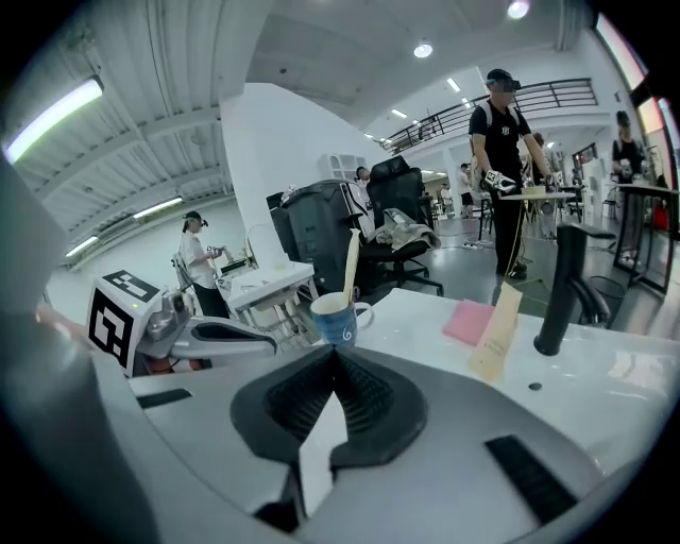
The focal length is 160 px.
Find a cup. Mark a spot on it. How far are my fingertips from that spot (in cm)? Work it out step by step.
Where the fingertips would meet: at (328, 344), depth ≈ 10.7 cm
Cup: at (334, 318), depth ≈ 24.5 cm
Ahead = object depth - fingertip depth = 24.5 - 10.7 = 13.8 cm
Right of the fingertips ≈ 0.0 cm
Down from the fingertips ≈ 2.4 cm
Straight-line distance = sqrt(ahead^2 + right^2 + down^2) = sqrt(13.8^2 + 0.0^2 + 2.4^2) = 14.0 cm
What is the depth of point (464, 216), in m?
3.664
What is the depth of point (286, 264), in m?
1.066
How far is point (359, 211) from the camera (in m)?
1.379
